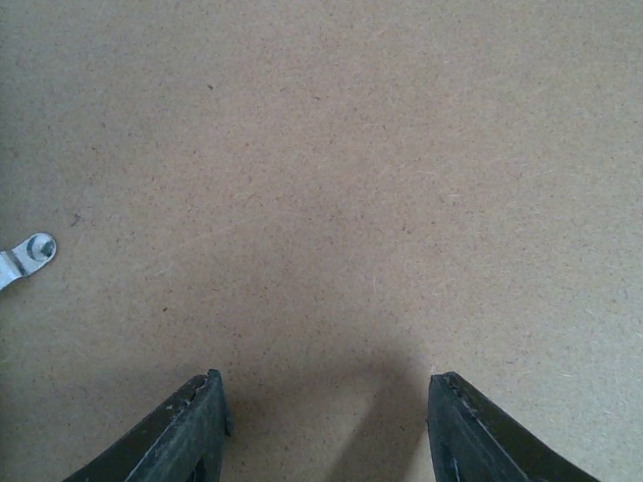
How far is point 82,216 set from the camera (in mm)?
114

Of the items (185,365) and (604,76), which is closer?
(185,365)

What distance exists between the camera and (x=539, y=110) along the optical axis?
129mm

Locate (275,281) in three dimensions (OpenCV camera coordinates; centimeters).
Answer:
(-1.2, 1.1, 11.5)

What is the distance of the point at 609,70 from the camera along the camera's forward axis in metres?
0.133

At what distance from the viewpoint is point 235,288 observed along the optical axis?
0.114m

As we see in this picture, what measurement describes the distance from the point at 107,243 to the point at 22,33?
65mm

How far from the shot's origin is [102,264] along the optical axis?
112 mm

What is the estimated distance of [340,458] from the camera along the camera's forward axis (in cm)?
10.9

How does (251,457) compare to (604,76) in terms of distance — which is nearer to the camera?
(251,457)

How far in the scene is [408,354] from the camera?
0.377ft

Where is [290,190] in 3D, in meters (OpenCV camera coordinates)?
(-0.008, -0.014, 0.119)

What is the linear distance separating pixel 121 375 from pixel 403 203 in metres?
0.085

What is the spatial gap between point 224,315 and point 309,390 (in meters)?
0.029

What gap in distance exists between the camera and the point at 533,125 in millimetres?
128

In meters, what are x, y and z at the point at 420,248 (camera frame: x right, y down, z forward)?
(0.027, 0.002, 0.120)

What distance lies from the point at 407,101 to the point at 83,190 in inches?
3.61

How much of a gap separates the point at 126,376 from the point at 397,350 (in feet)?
0.225

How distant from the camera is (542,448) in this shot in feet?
0.198

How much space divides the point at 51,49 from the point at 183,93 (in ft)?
0.127
